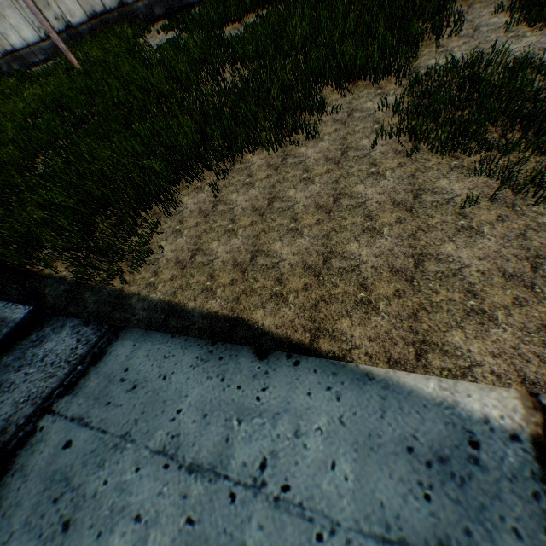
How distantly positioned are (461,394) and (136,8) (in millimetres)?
18320

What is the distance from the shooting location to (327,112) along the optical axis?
15.9 feet

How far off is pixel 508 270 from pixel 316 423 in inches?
93.6

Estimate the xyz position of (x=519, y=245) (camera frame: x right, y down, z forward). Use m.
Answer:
(2.50, -0.28, 2.77)

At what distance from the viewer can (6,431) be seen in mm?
2912

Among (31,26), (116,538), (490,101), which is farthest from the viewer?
(31,26)

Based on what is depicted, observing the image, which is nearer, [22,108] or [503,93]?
[503,93]

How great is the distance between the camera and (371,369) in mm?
2576

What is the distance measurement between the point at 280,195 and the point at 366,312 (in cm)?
226

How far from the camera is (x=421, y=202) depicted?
3.38 meters

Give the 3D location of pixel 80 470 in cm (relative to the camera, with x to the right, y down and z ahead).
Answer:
(-172, 177, 245)

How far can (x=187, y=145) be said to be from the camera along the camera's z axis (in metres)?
5.55

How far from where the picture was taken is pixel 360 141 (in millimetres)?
4309

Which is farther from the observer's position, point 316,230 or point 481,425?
point 316,230

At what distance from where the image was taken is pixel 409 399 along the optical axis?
2.31 metres

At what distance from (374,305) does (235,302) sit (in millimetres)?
1639

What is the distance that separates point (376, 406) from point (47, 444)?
10.4 feet

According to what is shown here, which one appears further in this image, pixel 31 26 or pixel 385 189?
pixel 31 26

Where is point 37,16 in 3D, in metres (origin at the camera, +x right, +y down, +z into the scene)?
(-8.36, -9.08, 9.67)

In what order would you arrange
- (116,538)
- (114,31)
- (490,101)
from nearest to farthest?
(116,538) < (490,101) < (114,31)

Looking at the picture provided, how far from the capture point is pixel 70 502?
227 centimetres

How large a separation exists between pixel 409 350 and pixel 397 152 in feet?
9.43

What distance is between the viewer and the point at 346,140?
14.5ft
